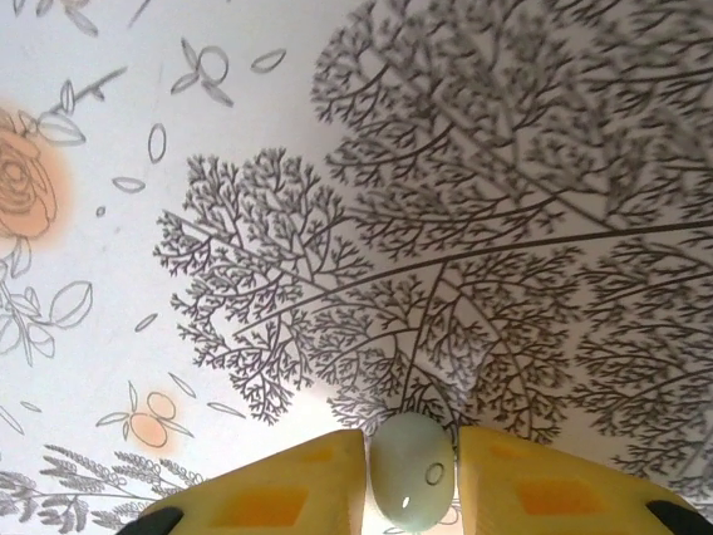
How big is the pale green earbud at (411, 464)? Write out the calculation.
True size ~ 2.3 cm
Edges: (411, 413), (411, 531)
Size in the image = 531 - 413 = 118 px
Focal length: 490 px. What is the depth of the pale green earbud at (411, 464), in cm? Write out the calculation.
Depth = focal length * true size / size in the image = 490 * 2.3 / 118 = 9.6 cm
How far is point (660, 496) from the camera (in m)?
0.064
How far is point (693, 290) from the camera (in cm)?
7.1
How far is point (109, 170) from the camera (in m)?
0.098
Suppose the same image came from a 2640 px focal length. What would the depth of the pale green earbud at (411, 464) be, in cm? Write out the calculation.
Depth = focal length * true size / size in the image = 2640 * 2.3 / 118 = 51.5 cm
